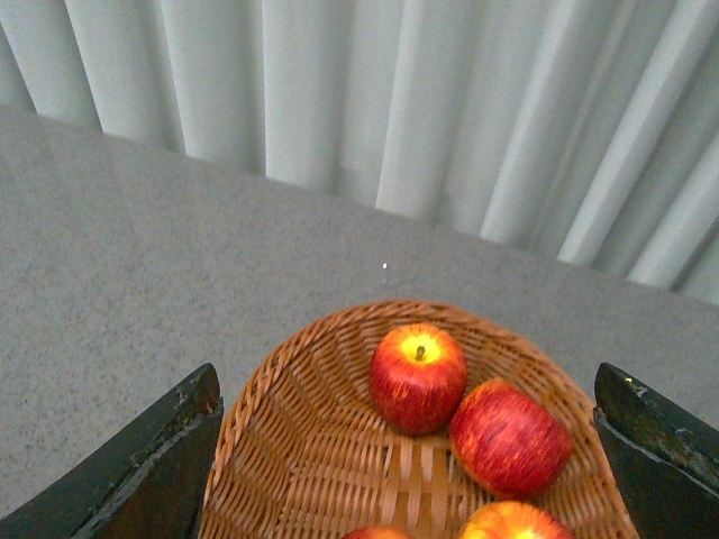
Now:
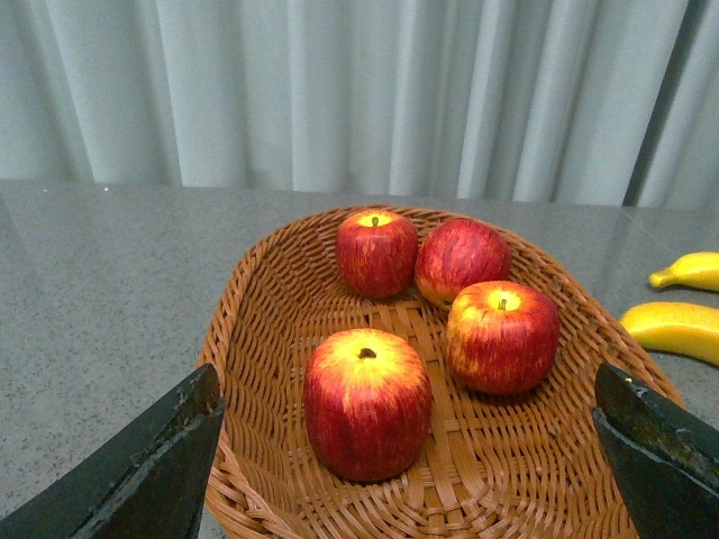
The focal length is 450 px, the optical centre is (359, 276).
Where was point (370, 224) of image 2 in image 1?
[413, 354]
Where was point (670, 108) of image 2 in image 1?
out of view
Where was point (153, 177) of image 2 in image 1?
[241, 157]
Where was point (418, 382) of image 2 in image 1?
out of view
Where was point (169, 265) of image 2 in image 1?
[216, 298]
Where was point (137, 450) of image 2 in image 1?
on the gripper
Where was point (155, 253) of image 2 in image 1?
[209, 276]
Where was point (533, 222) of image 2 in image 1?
[641, 322]
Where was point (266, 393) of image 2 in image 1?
out of view
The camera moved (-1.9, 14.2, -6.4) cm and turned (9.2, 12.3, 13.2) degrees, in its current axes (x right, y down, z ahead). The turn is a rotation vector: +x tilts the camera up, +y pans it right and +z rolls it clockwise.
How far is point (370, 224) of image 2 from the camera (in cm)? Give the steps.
In image 1: (413, 354)
Lens distortion: small
With the camera's turn undone = (413, 354) rotated by (-9.2, -12.3, -13.2) degrees = (342, 426)
Parallax in y = 426 - 224 = 202 px
Pixels from centre = 426 - 276 = 150 px
Depth = (focal length * move down - pixels from centre * move ahead) / parallax = (450 * 14.2 - 150 * (-6.4)) / 202 = (6390 - (-960)) / 202 = 7350 / 202 = 36.4 cm
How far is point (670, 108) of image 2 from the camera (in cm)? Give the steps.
In image 1: out of view, so can't triangulate
Estimated depth ≈ 59.4 cm
